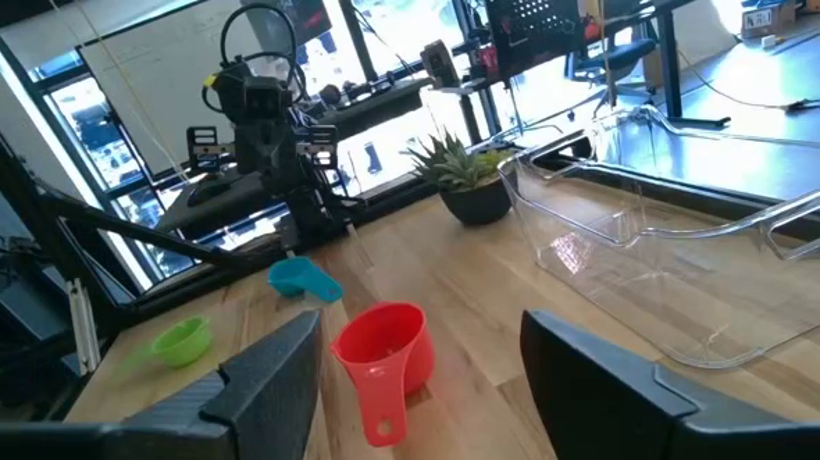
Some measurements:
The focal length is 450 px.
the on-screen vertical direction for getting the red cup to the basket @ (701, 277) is up
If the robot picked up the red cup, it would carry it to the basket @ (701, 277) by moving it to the right in the frame.
